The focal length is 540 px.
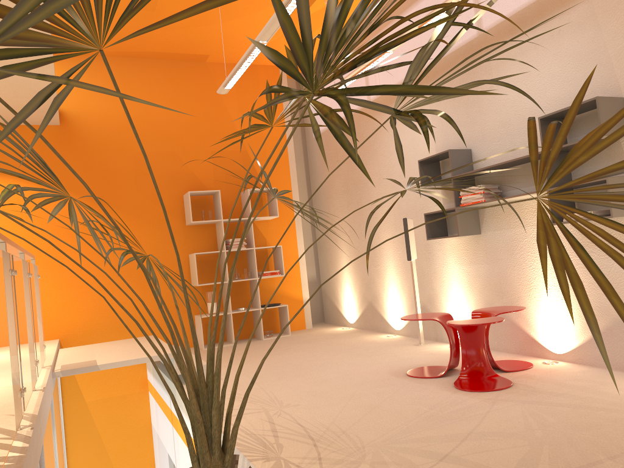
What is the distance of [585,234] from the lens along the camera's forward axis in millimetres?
1429

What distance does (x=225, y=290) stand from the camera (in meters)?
7.09

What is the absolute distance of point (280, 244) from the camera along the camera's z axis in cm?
769

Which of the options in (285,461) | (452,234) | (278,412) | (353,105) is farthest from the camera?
(353,105)

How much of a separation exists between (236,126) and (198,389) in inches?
238

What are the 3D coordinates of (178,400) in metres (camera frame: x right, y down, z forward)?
(-1.15, 1.44, 4.68)

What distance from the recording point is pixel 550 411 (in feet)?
10.0

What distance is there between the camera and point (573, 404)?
3.12 m

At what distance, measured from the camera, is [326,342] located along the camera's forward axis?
20.7 feet

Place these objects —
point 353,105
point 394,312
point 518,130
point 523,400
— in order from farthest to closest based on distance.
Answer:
point 353,105
point 394,312
point 518,130
point 523,400

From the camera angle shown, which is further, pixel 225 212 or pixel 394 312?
pixel 225 212

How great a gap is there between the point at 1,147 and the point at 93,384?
3032 mm

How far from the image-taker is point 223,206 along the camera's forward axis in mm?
7405

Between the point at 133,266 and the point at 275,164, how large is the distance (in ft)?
18.9

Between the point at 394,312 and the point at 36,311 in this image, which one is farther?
the point at 394,312

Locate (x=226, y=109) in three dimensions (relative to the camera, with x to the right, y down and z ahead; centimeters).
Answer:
(-119, -173, 754)

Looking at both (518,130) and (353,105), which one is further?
(353,105)

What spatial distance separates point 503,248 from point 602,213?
1148 millimetres

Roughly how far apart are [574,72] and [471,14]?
1.30 meters

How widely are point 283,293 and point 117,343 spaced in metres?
2.50

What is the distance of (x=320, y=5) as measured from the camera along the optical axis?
616 centimetres

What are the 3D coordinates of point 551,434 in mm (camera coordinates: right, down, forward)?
(1196, 1001, 2694)

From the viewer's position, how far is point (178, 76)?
7.30 meters
